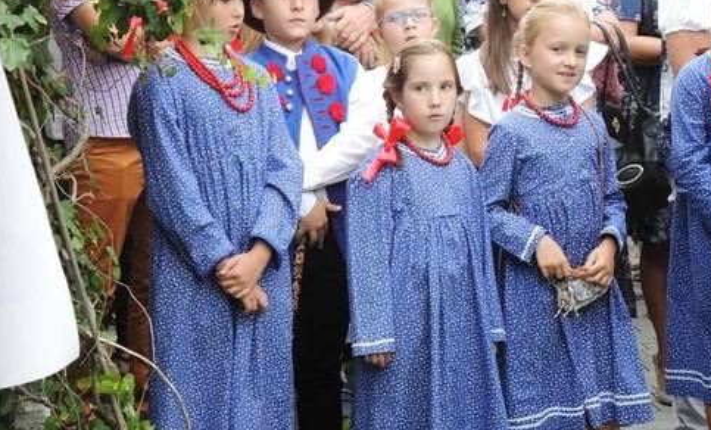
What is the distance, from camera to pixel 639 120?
5.79 meters

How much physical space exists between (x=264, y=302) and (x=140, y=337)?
67 cm

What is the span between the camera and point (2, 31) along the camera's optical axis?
333 centimetres

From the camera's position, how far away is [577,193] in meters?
4.88

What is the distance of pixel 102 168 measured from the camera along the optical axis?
4880 millimetres

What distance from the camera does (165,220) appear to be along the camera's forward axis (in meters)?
4.29

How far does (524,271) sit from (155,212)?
3.87 ft

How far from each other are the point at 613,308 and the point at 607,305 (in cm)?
2

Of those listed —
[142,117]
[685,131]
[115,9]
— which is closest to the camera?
[115,9]

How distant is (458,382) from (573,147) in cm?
79

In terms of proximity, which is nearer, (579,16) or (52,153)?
(52,153)

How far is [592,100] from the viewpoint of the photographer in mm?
5484

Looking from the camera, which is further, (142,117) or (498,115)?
(498,115)

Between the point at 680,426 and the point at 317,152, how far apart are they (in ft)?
5.27

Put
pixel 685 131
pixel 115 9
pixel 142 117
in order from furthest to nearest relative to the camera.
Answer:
pixel 685 131 → pixel 142 117 → pixel 115 9

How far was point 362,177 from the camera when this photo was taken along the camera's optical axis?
465 centimetres

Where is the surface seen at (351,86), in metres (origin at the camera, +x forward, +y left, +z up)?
(5.06, 0.01, 0.40)

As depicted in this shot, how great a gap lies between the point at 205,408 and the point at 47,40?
115 cm

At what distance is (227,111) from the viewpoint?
14.3 ft

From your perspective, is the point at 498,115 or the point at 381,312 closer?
the point at 381,312

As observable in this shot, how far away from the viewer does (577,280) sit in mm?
4847

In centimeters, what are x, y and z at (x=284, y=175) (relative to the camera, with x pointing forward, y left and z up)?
(441, 19, 11)

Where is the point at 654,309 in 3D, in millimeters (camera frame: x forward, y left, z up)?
(6424, -1162, -370)
